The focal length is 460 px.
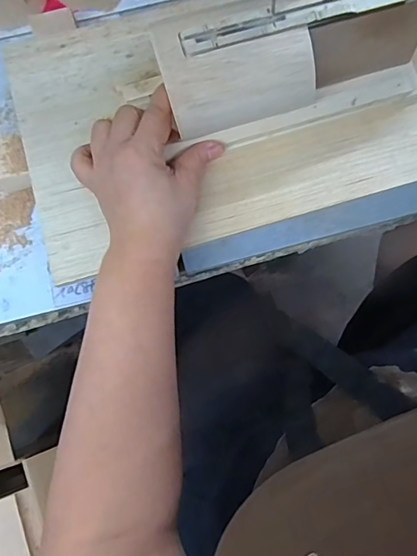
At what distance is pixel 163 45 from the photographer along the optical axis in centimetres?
29.3

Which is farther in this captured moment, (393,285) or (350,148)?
(393,285)

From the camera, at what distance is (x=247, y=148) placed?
36.5 cm

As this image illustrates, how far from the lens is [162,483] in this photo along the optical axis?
0.27 meters

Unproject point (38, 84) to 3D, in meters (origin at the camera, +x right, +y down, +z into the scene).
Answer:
(-0.138, -0.160, 0.395)

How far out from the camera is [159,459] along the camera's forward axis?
0.904ft

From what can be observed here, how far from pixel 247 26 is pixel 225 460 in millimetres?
346

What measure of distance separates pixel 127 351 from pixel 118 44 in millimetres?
267

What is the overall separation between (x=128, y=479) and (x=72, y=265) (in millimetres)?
169

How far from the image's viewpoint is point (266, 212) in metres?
0.36

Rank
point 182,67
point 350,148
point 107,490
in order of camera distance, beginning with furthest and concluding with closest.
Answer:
point 350,148
point 182,67
point 107,490

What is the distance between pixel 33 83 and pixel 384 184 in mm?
298

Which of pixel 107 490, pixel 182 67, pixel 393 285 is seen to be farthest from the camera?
pixel 393 285

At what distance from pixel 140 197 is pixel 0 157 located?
0.15 m

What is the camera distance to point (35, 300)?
0.40 meters

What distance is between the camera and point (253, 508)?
0.23m

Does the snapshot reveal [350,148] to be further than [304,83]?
Yes

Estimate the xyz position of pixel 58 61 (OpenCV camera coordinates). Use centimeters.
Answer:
(-12.4, -18.2, 39.9)

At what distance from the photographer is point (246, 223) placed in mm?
354

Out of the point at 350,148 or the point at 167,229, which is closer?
the point at 167,229

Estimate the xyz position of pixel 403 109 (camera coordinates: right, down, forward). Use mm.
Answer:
(162, -140, 362)

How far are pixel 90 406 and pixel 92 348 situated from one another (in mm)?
37

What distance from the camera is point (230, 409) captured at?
0.44m
